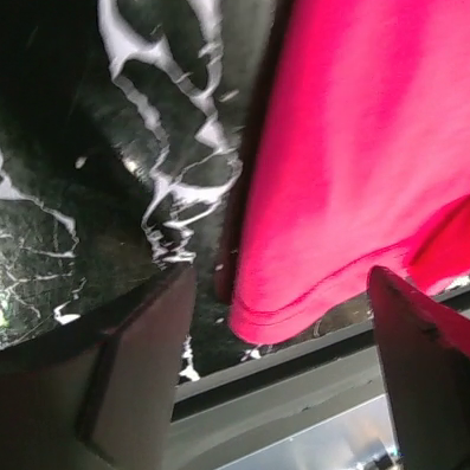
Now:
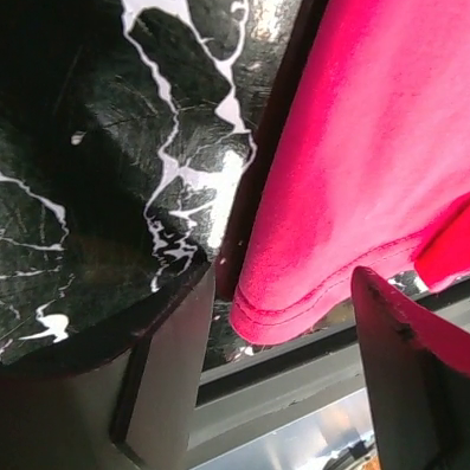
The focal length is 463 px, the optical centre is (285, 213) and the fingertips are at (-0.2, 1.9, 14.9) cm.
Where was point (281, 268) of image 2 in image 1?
[270, 272]
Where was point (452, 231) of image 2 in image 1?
[443, 238]
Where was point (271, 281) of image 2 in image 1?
[262, 284]
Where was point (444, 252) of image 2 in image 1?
[436, 259]
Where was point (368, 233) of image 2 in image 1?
[357, 241]
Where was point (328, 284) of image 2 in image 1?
[321, 288]
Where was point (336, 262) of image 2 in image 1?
[327, 267]
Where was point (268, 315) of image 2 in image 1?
[262, 316]
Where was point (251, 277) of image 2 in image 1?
[244, 281]
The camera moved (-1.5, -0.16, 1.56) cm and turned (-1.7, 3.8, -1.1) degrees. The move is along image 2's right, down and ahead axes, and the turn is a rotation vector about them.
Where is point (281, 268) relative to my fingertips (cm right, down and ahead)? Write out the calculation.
In image 1: (270, 272)
Lens distortion: small
Without the rotation = (270, 272) rotated by (1.7, -3.8, 1.1) degrees = (238, 258)
Disparity in x = 238 - 281 = -43 px
Pixels from centre = 238 - 285 = -47 px
Depth = (focal length * move right - pixels from centre * move ahead) / disparity = (463 * (-1.5) - (-47) * 1.56) / (-43) = (-694.5 - (-73.32)) / (-43) = -621.18 / (-43) = 14.4 cm
Right of the camera = (x - centre x) * depth / focal length = (281 - 285) * 14.4 / 463 = -0.1 cm
Down from the camera = (y - centre y) * depth / focal length = (268 - 213) * 14.4 / 463 = 1.7 cm
Offset = (right, down, depth) - fingertips = (-0.1, 1.7, 14.4) - (-0.2, 1.9, 14.9) = (0.1, -0.2, -0.5) cm
Between the fingers? yes
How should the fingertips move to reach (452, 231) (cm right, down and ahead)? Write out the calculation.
In image 1: (443, 238)
Lens distortion: small
Without the rotation = (443, 238) rotated by (1.7, -3.8, 1.1) degrees = (409, 227)
Disparity in x = 409 - 452 = -43 px
Pixels from centre = 409 - 285 = 124 px
Depth = (focal length * move right - pixels from centre * move ahead) / disparity = (463 * (-1.5) - 124 * 1.56) / (-43) = (-694.5 - 193.44) / (-43) = -887.94 / (-43) = 20.6 cm
Right of the camera = (x - centre x) * depth / focal length = (452 - 285) * 20.6 / 463 = 7.4 cm
Down from the camera = (y - centre y) * depth / focal length = (231 - 213) * 20.6 / 463 = 0.8 cm
Offset = (right, down, depth) - fingertips = (7.4, 0.8, 20.6) - (-0.2, 1.9, 14.9) = (7.6, -1.1, 5.7) cm
Between the fingers? no
